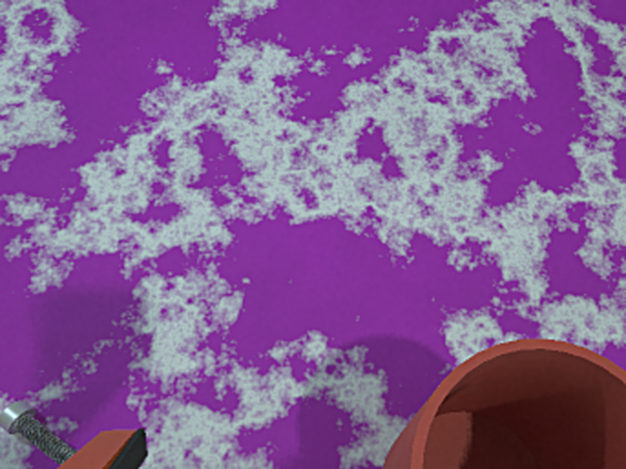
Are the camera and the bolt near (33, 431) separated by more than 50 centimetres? no
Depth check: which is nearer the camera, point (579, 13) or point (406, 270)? point (406, 270)
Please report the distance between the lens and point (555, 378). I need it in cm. 18.4
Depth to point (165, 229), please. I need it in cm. 30.8
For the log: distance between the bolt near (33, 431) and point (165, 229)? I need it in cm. 10.4
